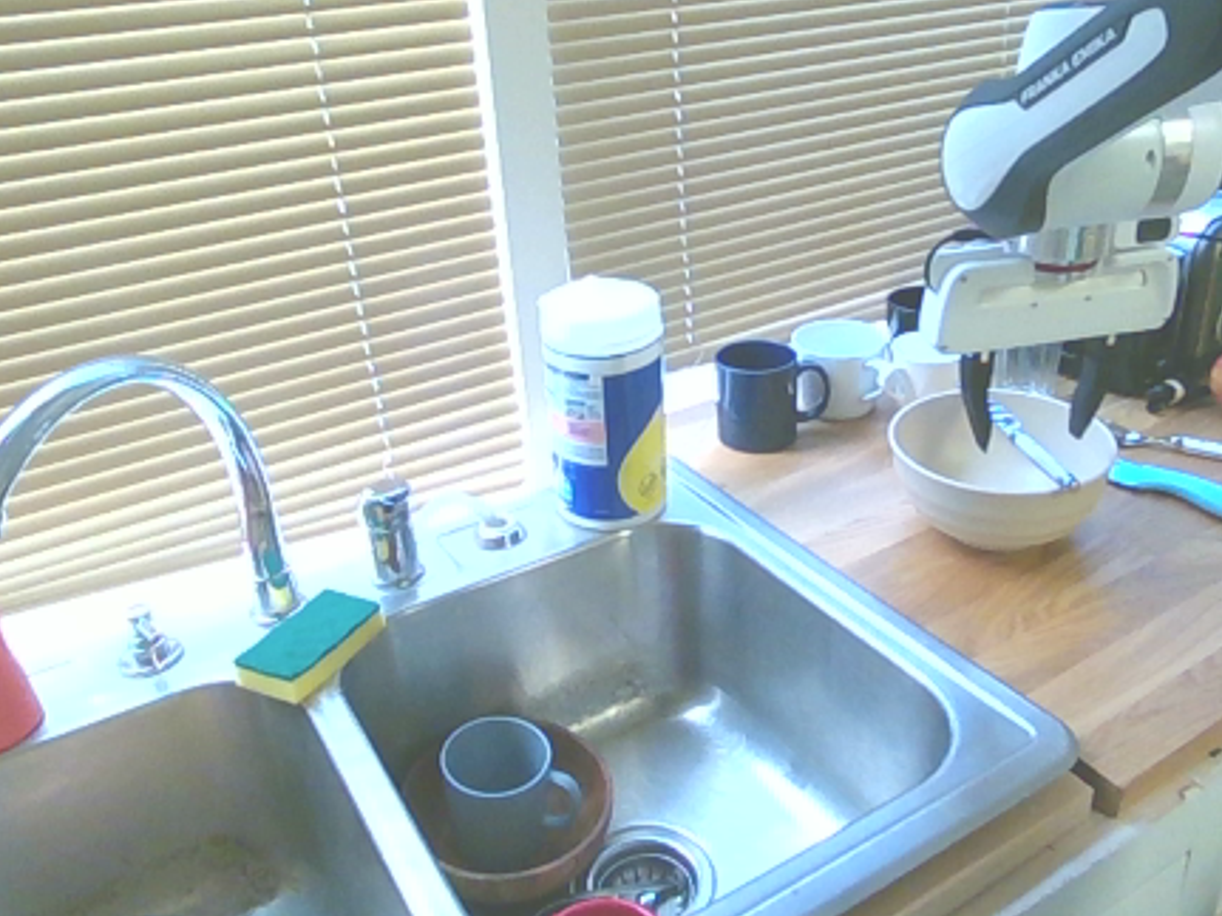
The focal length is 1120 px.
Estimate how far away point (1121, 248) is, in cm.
81.3
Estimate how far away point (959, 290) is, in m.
0.826
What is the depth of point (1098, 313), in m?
0.857
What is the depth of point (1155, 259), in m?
0.839
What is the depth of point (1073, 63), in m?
0.594
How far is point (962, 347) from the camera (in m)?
0.849
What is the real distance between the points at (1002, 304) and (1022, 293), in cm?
1.8
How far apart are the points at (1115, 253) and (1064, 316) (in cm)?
5.9
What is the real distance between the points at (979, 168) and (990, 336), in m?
0.206
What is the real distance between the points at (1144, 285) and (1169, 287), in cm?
2.0
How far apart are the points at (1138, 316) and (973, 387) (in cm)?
13.6
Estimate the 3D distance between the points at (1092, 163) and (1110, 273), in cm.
20.3
